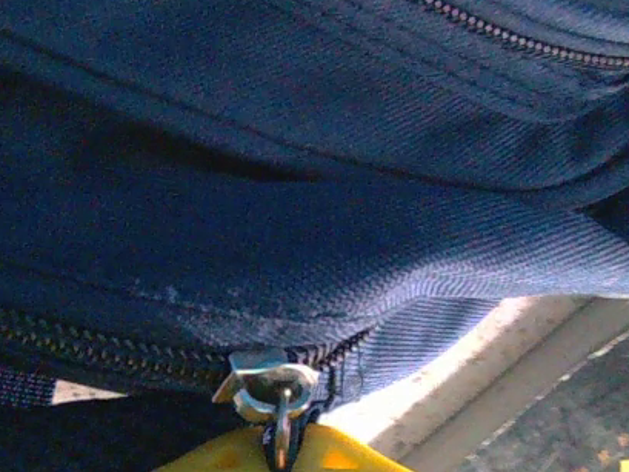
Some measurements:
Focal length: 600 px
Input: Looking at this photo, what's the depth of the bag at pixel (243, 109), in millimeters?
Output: 96 millimeters, roughly.
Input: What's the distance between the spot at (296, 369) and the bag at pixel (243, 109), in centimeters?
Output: Somewhere around 4.2 centimeters.
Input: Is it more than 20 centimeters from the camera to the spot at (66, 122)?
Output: no
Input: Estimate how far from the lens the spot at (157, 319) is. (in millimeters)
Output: I'd estimate 85 millimeters.
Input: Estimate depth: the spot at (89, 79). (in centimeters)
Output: 9.0 centimeters.
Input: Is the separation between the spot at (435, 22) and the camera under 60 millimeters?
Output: no
